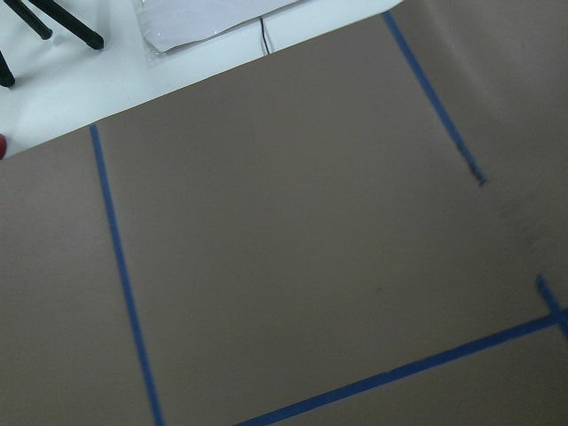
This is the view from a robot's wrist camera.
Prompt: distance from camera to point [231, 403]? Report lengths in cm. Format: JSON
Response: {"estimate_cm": 41.2}

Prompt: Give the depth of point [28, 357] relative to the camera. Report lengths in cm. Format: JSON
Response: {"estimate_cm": 46.2}

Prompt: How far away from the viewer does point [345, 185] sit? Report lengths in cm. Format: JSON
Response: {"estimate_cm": 45.6}

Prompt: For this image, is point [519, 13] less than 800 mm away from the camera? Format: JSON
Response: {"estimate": true}

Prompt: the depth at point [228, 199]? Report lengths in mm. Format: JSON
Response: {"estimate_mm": 475}

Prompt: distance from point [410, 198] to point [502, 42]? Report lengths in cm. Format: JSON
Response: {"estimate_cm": 21.9}

